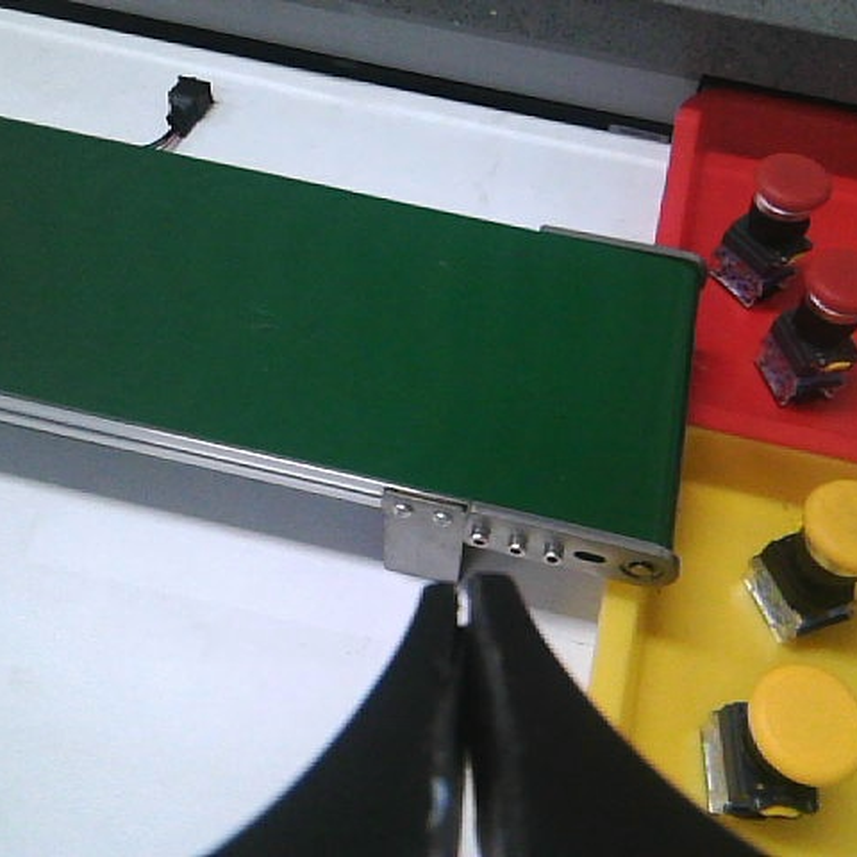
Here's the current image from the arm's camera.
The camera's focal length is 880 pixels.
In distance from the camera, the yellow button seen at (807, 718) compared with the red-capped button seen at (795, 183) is closer.
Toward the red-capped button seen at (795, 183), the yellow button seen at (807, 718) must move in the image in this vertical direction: up.
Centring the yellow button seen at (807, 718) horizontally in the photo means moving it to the left.
